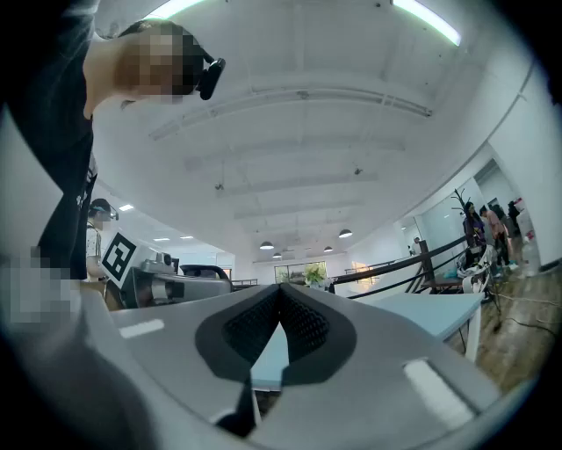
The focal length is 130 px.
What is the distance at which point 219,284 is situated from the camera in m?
0.154

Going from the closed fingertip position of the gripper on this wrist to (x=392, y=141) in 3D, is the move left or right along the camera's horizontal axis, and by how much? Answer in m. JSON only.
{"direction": "right", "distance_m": 2.790}

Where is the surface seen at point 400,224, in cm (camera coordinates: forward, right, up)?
(366.5, 406.1, -17.3)

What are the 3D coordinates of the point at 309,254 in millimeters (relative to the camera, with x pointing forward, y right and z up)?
(7158, 1517, -1937)

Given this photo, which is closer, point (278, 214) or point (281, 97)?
point (281, 97)

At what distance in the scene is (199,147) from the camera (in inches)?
91.60

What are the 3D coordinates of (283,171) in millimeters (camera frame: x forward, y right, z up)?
(3533, 27, 1311)

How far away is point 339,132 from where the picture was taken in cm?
244.4

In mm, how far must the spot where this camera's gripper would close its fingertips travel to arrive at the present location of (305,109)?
2808

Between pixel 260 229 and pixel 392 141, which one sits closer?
pixel 392 141

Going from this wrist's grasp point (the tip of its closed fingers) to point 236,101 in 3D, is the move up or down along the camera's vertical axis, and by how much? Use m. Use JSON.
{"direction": "up", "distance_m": 1.855}

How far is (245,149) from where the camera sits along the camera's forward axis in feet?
8.901

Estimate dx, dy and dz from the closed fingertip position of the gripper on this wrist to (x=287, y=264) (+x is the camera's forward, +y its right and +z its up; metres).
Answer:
(7.013, 0.304, -2.410)

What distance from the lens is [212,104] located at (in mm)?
1532

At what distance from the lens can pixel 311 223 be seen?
6.107 m

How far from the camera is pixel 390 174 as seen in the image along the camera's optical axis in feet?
10.706

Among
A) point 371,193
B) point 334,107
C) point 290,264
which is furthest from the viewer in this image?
point 290,264

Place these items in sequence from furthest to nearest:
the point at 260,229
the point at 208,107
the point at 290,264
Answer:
the point at 290,264 > the point at 260,229 > the point at 208,107

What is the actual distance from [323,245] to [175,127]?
759.7 centimetres

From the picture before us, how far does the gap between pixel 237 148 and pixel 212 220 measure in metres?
2.705

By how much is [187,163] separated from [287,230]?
4.678m

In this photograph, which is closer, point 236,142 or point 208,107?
point 208,107

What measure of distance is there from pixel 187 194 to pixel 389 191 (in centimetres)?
591.1

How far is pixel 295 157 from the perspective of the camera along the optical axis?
3102mm

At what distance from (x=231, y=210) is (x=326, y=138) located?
12.774 ft

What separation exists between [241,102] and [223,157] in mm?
1372

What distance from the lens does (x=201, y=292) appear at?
13.7 centimetres
